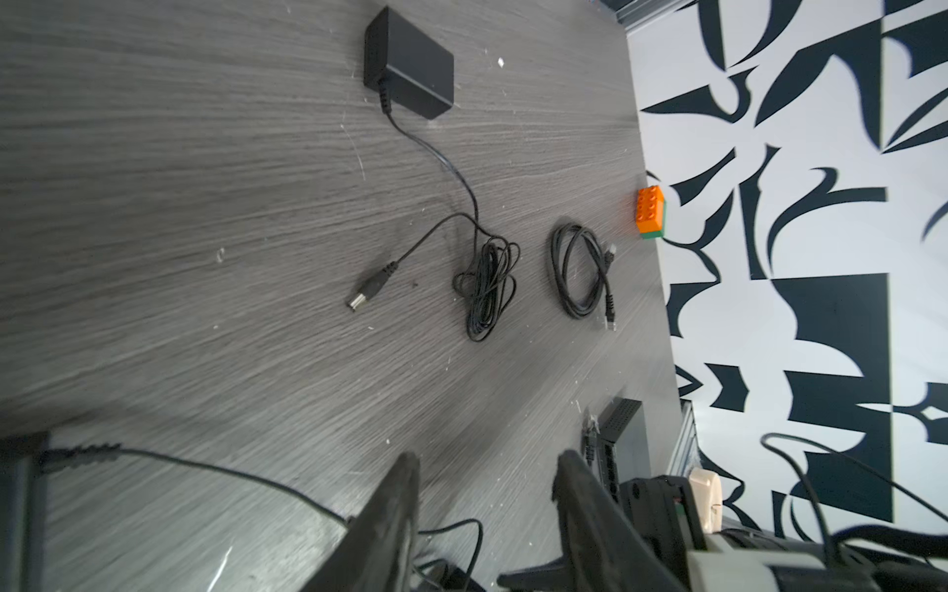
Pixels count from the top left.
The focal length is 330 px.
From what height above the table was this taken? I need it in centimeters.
17.9
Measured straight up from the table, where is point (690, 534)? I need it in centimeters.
13.5
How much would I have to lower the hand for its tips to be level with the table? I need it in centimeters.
11.2
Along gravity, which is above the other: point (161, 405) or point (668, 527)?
point (668, 527)
